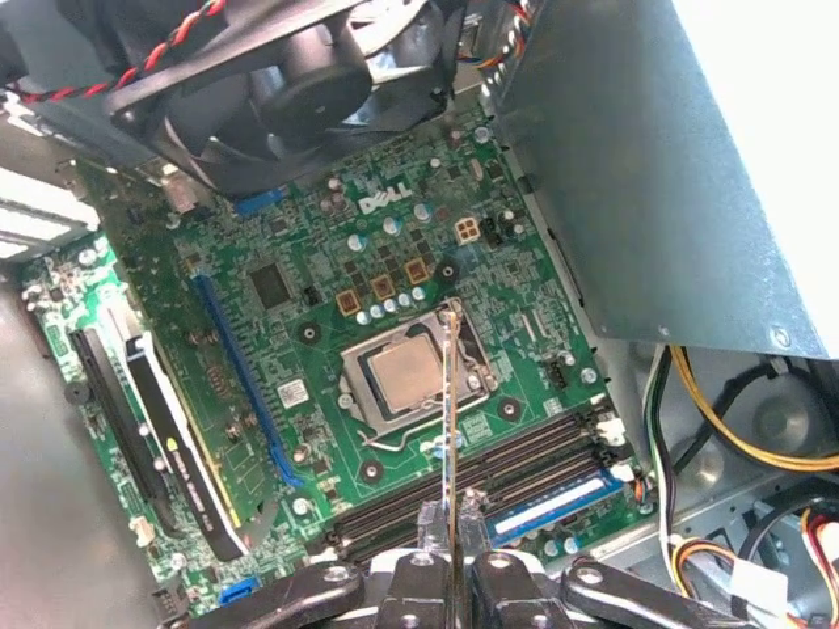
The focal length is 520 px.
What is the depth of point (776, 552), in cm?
26.4
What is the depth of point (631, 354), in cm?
27.3
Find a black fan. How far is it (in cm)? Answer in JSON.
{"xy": [275, 92], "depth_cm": 14.6}
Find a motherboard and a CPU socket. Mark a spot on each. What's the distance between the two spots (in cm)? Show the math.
Motherboard: pixel (249, 346), depth ~ 25.8 cm
CPU socket: pixel (391, 376), depth ~ 25.3 cm
Gap across the image ~ 7.2 cm
Depth gap = 25.8 - 25.3 = 0.5 cm
Straight-line distance = sqrt(gap across the image**2 + depth gap**2) = sqrt(7.2**2 + 0.5**2) = 7.2 cm
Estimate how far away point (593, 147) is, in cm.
18.9
